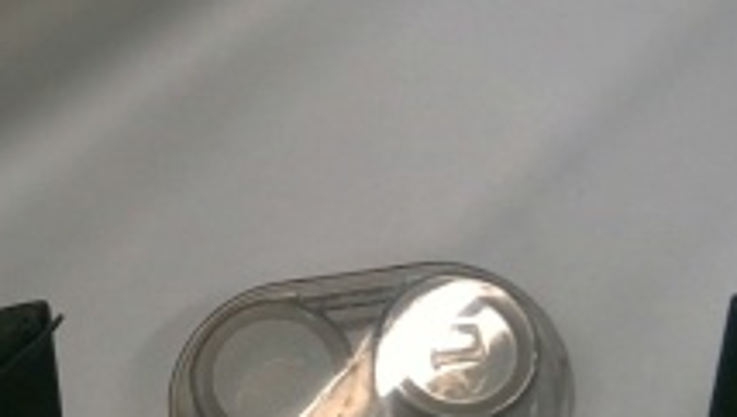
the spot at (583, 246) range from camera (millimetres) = 151
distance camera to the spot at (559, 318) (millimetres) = 142
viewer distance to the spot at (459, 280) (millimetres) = 125
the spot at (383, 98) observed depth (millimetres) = 167
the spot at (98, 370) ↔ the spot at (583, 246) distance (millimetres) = 96
